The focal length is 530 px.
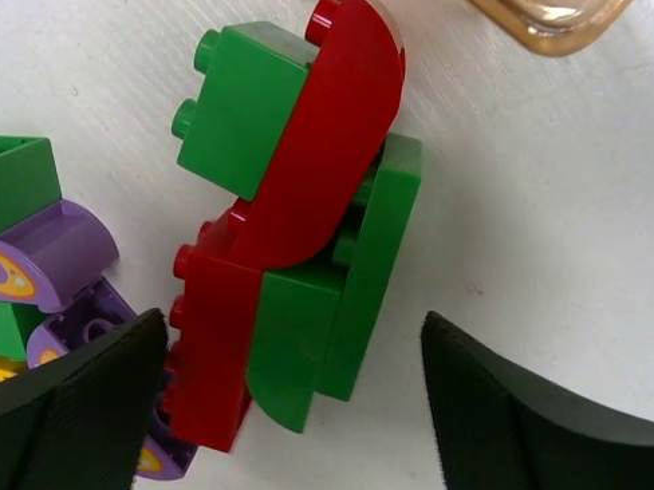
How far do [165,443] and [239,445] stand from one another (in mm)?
40

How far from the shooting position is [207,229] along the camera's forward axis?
13.8cm

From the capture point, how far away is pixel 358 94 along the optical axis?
105 mm

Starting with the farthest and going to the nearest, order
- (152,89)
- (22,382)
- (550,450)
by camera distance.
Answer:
(152,89) > (22,382) > (550,450)

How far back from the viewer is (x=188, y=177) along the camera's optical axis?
152 mm

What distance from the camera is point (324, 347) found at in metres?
0.131

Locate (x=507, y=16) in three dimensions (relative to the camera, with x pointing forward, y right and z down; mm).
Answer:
(65, 22, -28)

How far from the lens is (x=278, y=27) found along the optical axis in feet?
0.423

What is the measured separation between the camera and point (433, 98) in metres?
0.133

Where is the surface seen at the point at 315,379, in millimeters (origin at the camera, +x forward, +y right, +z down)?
(136, -3, 35)

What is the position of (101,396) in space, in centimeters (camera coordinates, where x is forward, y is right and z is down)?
(10.4, -4.6, 3.1)

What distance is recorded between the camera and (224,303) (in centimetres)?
13.0

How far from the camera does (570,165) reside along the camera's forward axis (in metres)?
0.134

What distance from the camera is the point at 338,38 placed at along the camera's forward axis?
10.1cm

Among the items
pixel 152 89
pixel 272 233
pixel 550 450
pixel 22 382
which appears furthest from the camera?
pixel 152 89

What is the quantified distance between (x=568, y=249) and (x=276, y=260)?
80 mm

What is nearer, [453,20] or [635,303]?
[453,20]

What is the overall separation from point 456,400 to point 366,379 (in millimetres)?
62

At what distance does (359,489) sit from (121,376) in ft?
0.377

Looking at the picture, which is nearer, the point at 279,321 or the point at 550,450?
the point at 550,450

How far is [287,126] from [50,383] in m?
0.066

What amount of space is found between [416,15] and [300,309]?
7.5 cm

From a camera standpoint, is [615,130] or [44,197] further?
[44,197]
